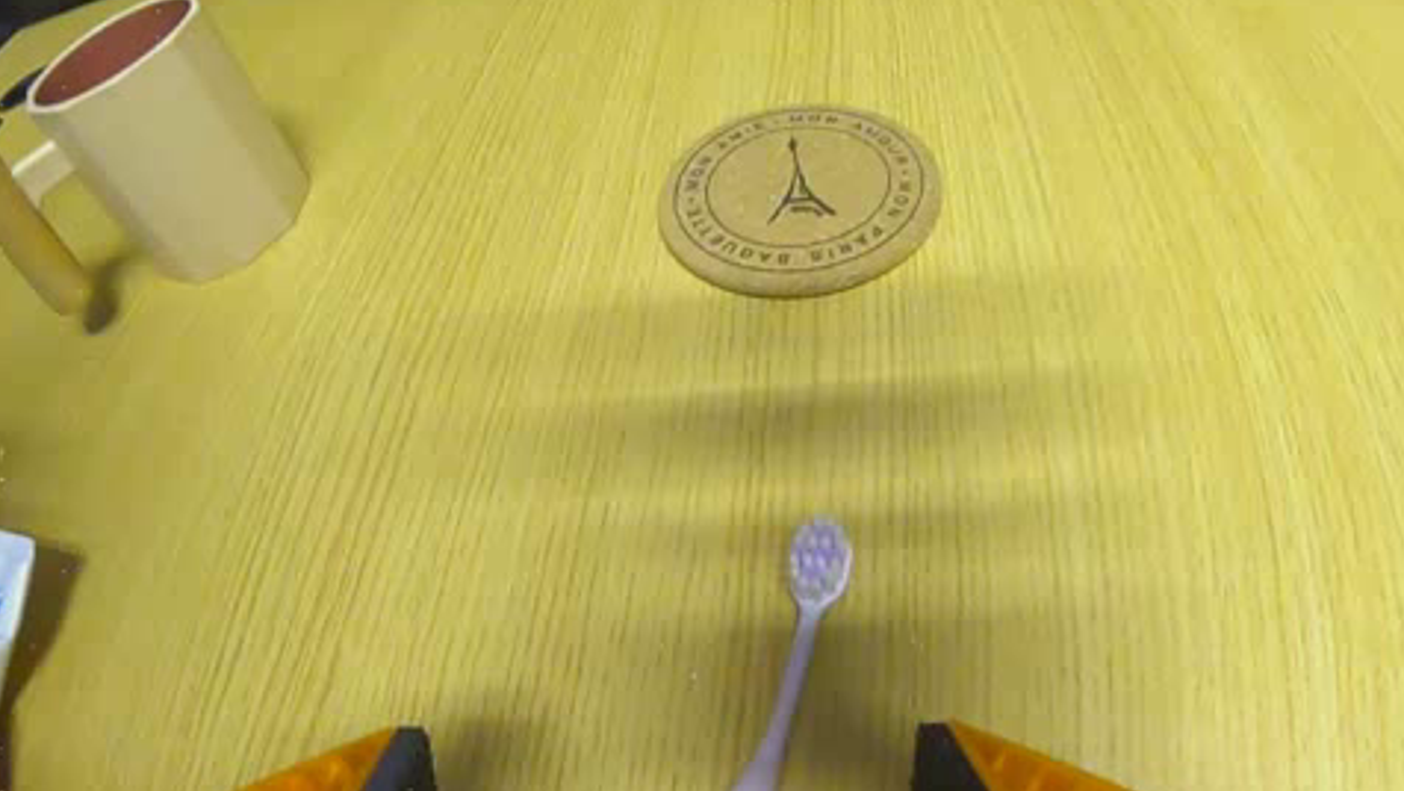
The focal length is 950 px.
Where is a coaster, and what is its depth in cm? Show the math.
Pixel: (803, 190)
Edges: (665, 202), (936, 202)
Apparent size = 936 - 665 = 271 px
Physical size: about 8.8 cm
Depth = focal length * physical size / apparent size = 950 * 8.8 / 271 = 30.8 cm
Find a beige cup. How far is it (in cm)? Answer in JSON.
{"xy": [146, 110], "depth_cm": 29.4}
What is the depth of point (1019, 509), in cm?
21.2
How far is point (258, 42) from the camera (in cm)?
49.6
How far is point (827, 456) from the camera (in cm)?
23.4
